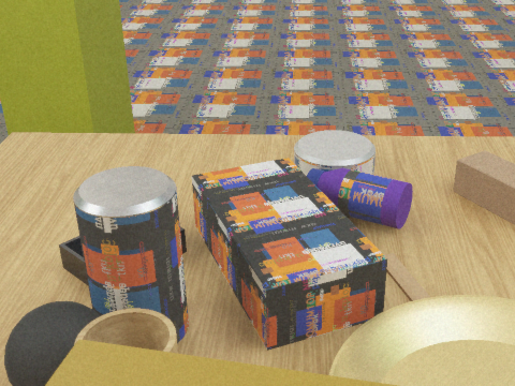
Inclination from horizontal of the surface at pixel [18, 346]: 49°
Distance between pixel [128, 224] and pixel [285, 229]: 14 cm
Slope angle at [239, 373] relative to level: 0°
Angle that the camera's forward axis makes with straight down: 62°
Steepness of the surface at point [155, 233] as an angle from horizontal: 90°
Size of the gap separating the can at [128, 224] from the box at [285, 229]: 4 cm
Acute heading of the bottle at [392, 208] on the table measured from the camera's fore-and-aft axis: 59°
